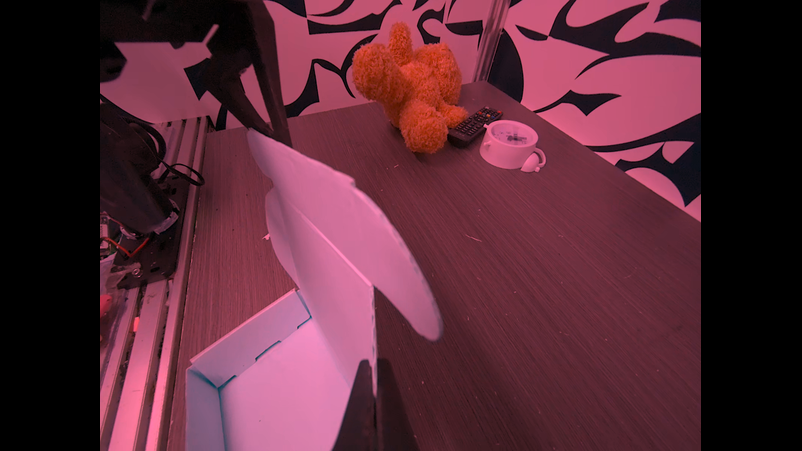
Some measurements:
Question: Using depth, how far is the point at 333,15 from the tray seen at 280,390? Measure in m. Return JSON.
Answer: {"estimate_m": 0.652}

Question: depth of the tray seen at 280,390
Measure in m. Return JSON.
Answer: {"estimate_m": 0.219}

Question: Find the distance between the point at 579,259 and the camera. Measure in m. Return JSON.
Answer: {"estimate_m": 0.360}

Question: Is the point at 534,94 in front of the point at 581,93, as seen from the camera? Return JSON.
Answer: {"estimate": false}

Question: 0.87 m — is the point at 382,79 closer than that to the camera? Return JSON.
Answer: {"estimate": true}

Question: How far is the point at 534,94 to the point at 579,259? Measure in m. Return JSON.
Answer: {"estimate_m": 0.457}

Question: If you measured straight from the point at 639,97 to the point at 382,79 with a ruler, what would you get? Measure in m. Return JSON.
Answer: {"estimate_m": 0.451}

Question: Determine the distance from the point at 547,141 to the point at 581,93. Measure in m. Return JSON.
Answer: {"estimate_m": 0.124}

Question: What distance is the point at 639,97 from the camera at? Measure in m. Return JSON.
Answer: {"estimate_m": 0.488}

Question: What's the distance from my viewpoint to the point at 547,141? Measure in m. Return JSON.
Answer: {"estimate_m": 0.545}

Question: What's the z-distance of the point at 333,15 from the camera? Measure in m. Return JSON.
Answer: {"estimate_m": 0.538}

